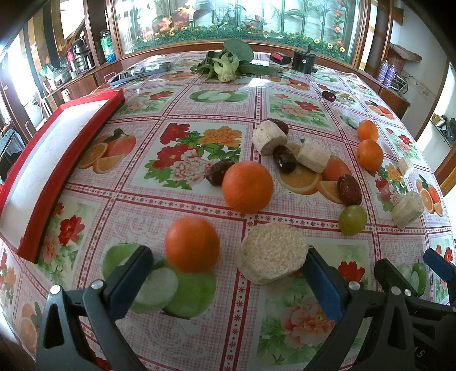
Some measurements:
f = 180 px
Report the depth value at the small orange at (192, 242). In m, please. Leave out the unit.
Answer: 0.090
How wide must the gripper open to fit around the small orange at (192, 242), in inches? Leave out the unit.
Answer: 1.2
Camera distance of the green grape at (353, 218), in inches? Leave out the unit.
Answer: 4.1
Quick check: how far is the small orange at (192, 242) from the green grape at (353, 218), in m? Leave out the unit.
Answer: 0.114
